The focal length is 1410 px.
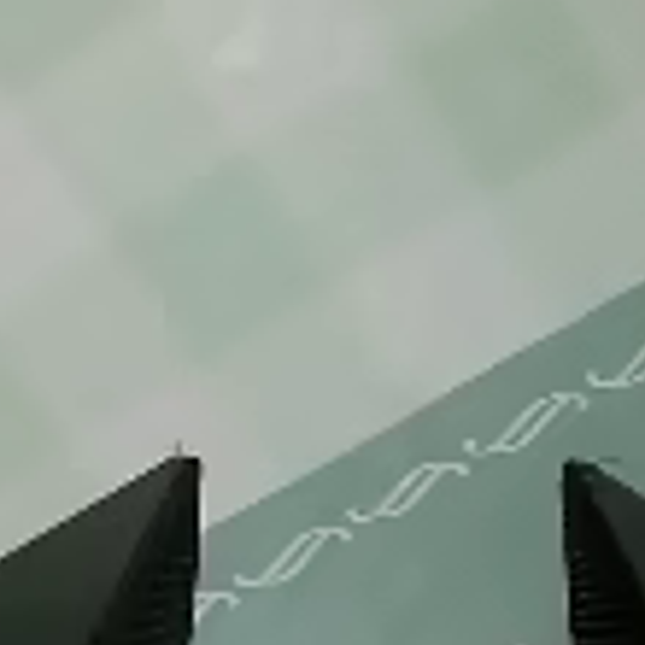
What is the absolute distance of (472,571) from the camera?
36.7 centimetres

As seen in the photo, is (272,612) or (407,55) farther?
(272,612)

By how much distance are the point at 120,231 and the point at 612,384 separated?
125 mm

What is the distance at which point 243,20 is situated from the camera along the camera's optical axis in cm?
31.1

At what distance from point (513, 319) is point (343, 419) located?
49mm

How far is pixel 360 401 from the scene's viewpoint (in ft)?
1.143

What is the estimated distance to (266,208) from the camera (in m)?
0.329

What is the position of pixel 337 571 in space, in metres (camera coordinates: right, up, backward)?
(0.004, -0.065, -0.368)

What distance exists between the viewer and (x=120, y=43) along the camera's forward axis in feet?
1.031

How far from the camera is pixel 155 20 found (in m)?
0.312

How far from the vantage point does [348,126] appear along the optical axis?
1.052 feet

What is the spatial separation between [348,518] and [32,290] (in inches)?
3.86

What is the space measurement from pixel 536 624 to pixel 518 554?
23mm

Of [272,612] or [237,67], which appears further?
[272,612]

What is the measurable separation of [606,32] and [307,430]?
0.397 feet

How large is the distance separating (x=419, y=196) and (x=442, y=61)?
3.2 centimetres

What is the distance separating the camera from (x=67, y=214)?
1.084ft

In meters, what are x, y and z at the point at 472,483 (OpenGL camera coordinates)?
(0.038, -0.041, -0.357)

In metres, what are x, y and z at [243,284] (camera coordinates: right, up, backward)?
(-0.019, 0.009, -0.336)

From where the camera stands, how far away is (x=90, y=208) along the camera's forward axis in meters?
0.330
